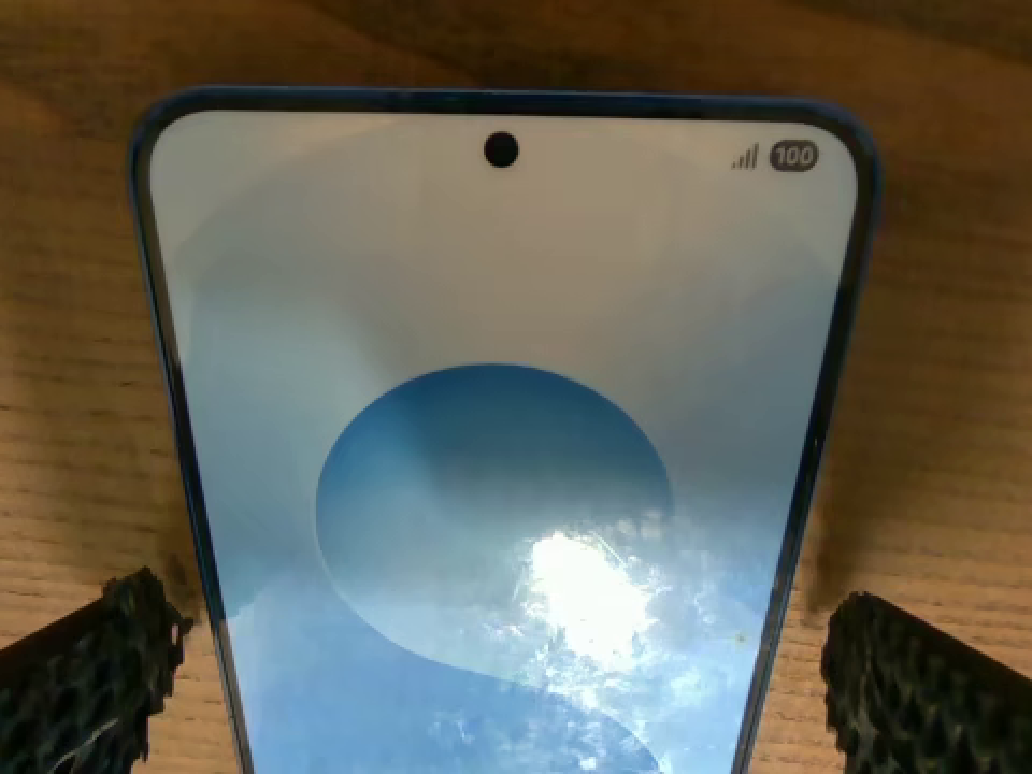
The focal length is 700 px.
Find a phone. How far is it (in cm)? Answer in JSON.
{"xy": [506, 291], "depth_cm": 7.4}
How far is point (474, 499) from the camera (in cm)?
8.3
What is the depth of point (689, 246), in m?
0.073
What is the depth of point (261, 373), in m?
0.076
